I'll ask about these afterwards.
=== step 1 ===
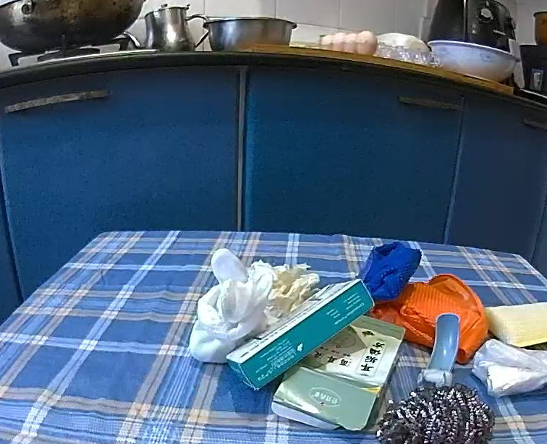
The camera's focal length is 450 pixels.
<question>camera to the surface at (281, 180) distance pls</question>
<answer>75.9 centimetres</answer>
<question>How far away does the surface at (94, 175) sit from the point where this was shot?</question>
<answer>64.0 centimetres</answer>
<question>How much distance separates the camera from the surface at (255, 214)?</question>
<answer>75.9 centimetres</answer>
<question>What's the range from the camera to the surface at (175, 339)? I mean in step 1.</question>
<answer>32.6 centimetres</answer>
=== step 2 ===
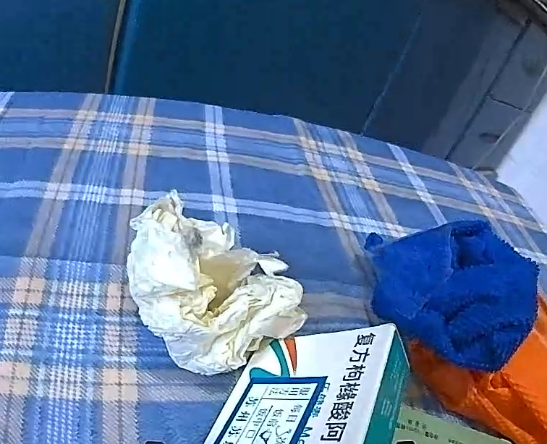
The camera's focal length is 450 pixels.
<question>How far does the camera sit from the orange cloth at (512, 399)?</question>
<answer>15.3 centimetres</answer>
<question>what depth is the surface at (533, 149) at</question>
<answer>124.0 centimetres</answer>
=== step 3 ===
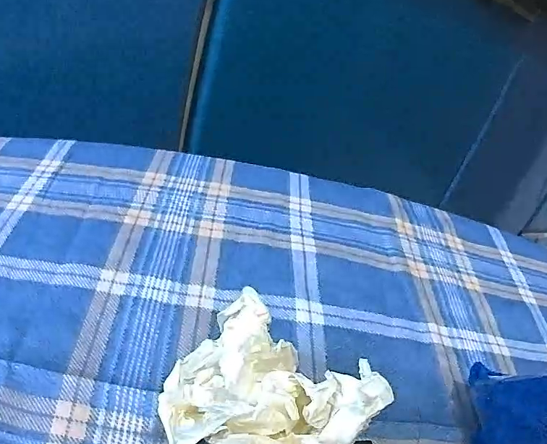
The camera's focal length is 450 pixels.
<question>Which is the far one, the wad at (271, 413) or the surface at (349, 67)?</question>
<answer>the surface at (349, 67)</answer>
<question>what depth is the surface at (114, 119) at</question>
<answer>41.0 centimetres</answer>
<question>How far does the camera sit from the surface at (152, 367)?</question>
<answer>14.8 centimetres</answer>
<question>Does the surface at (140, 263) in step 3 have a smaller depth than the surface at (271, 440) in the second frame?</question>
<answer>no</answer>
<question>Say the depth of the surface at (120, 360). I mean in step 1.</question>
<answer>29.6 centimetres</answer>
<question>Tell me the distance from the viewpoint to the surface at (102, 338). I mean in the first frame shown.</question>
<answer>32.4 centimetres</answer>
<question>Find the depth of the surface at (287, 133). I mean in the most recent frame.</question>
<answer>51.7 centimetres</answer>
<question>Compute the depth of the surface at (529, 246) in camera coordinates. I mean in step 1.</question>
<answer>108.4 centimetres</answer>
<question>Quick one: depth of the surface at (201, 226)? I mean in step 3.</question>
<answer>22.1 centimetres</answer>
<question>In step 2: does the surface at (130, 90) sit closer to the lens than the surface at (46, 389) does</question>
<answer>no</answer>
